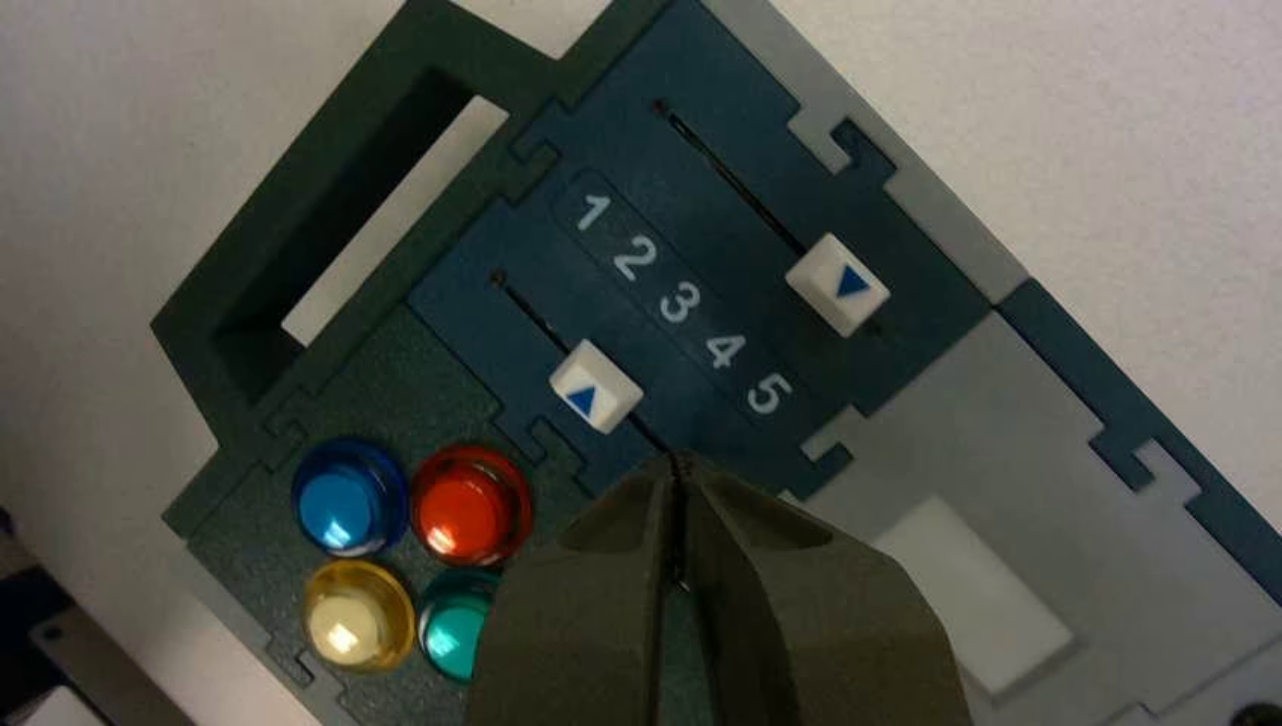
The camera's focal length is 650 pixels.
Q1. Before I pick it up, is the top slider wider than 3.2 cm?
[1] No
[2] Yes
A1. 1

